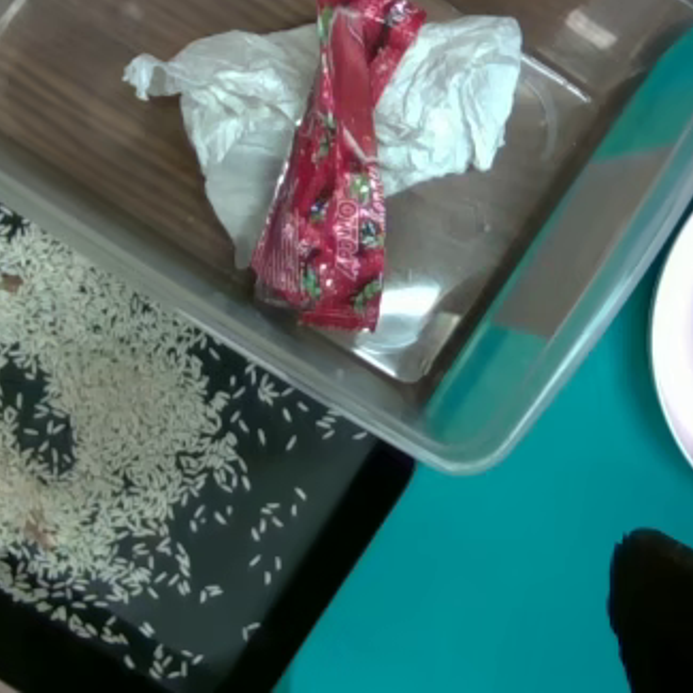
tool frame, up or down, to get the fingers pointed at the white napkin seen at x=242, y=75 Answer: Up.
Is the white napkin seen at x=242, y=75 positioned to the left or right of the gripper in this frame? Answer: Left.
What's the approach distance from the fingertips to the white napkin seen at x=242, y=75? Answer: 201 millimetres.
